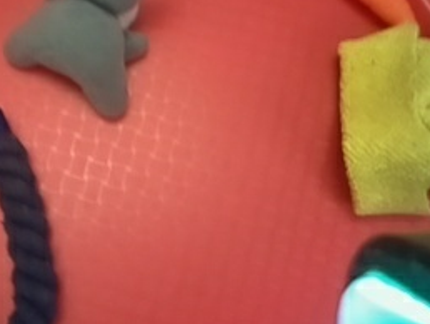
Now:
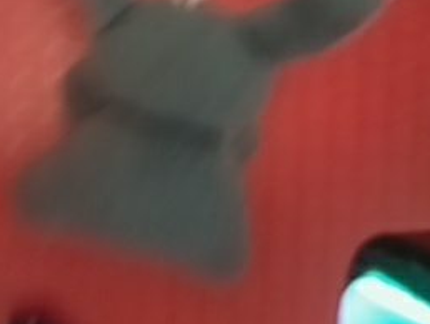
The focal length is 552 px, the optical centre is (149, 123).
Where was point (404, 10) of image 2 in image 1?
[253, 6]
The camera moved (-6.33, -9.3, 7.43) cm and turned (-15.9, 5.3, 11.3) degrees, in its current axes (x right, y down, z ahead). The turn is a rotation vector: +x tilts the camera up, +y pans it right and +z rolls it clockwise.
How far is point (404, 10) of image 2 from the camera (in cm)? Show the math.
Same point in image 1: (253, 6)
Lens distortion: small
Corrected for the turn = (253, 6) rotated by (15.9, -5.3, -11.3) degrees = (166, -181)
Disparity in x = 166 - 404 = -238 px
Pixels from centre = 166 - 149 = 17 px
Depth = (focal length * move right - pixels from centre * move ahead) / disparity = (552 * (-6.33) - 17 * 7.43) / (-238) = (-3494.16 - 126.31) / (-238) = -3620.47 / (-238) = 15.2 cm
